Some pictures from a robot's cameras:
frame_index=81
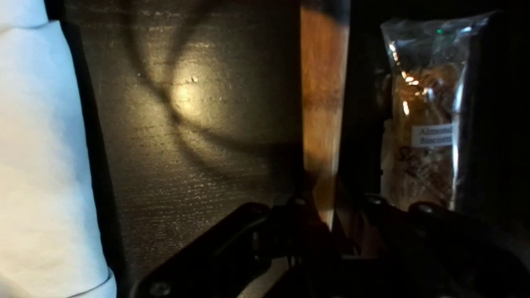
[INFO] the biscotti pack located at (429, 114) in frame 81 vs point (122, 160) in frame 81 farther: Point (122, 160) in frame 81
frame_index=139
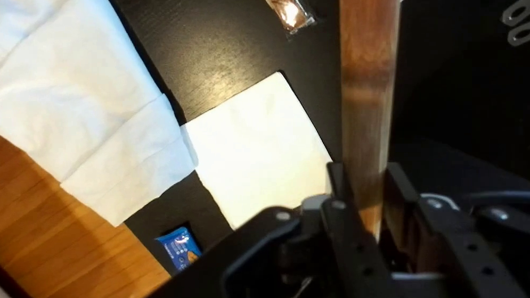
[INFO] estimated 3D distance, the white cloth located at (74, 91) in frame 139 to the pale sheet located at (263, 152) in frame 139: 24.1 centimeters
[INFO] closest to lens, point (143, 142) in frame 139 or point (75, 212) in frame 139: Point (143, 142) in frame 139
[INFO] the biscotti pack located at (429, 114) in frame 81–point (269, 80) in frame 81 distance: 7.8 centimeters
